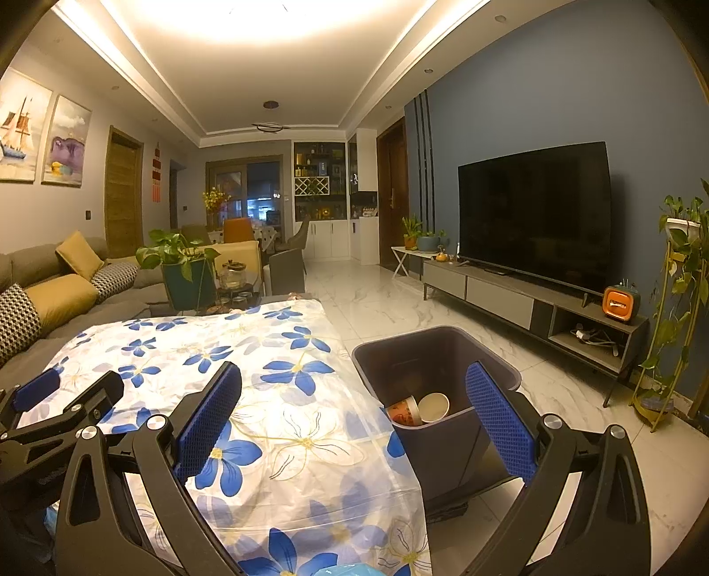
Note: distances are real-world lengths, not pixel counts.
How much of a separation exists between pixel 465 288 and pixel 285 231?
12.837 feet

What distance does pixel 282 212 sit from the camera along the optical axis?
4.959m

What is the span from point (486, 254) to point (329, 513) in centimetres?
216.8

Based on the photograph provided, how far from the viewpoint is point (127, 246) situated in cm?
250.3

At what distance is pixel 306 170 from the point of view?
4.839 m

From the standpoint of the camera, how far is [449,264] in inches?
90.65

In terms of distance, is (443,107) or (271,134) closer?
(443,107)

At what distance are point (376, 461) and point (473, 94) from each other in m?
2.795

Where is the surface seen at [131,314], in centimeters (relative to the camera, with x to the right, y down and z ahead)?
(-134.2, 14.5, 123.5)

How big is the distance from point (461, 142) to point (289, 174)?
138.61 inches

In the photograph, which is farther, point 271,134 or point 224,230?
point 271,134

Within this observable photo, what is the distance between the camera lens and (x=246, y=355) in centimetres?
43.1

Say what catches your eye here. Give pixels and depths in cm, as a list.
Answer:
- white paper cup (433,406): 53.4 cm
- floral tablecloth (275,426): 28.4 cm
- red paper cup (403,410): 52.7 cm
- dark trash bin (446,457): 34.5 cm

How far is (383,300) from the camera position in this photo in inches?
105.46

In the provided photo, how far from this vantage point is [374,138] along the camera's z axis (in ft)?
14.212

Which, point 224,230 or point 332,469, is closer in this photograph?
point 332,469

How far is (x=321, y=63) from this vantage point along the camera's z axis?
90.45 inches

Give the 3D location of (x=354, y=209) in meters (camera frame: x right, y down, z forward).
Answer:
(-0.019, -1.519, 4.979)
